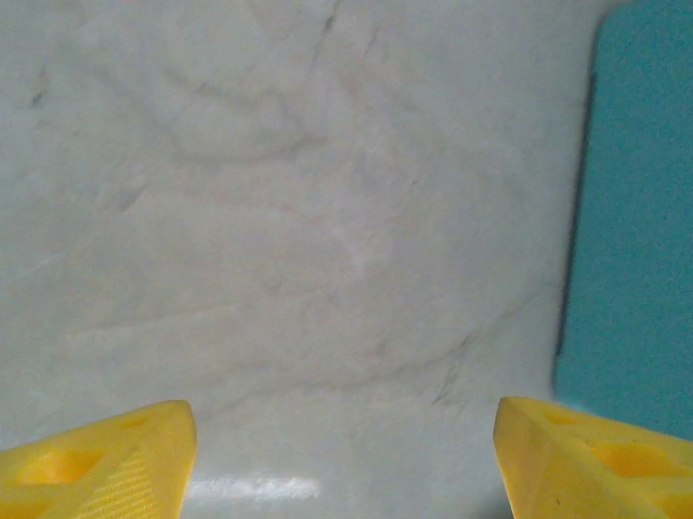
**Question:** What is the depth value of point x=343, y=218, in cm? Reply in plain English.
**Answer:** Looking through the camera, point x=343, y=218 is about 20.2 cm away.

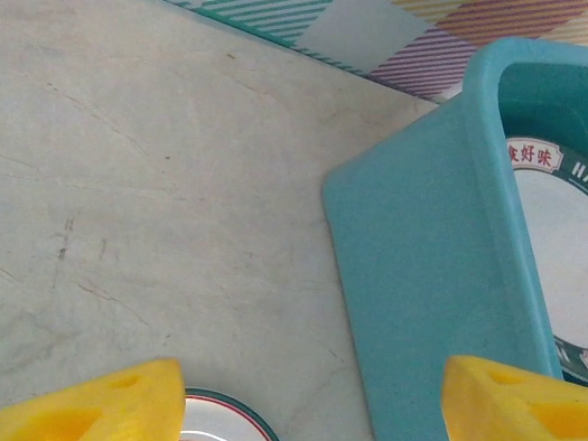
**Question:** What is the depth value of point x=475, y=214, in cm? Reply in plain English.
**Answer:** Looking through the camera, point x=475, y=214 is about 22.3 cm away.

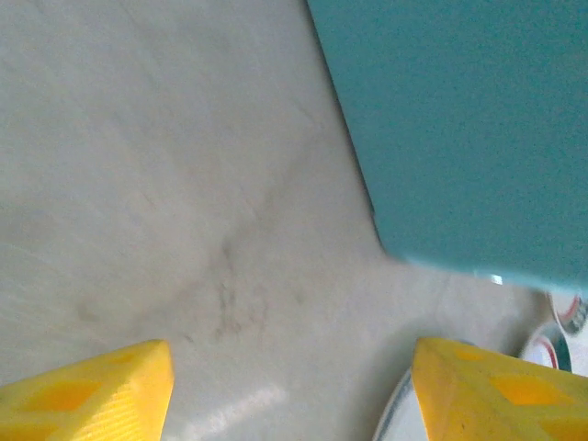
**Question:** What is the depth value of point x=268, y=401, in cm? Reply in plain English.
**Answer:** Looking through the camera, point x=268, y=401 is about 18.0 cm away.

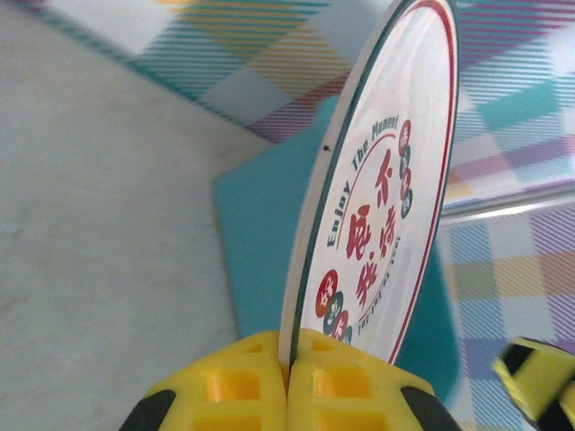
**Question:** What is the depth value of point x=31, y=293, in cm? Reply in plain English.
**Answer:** Looking through the camera, point x=31, y=293 is about 26.8 cm away.

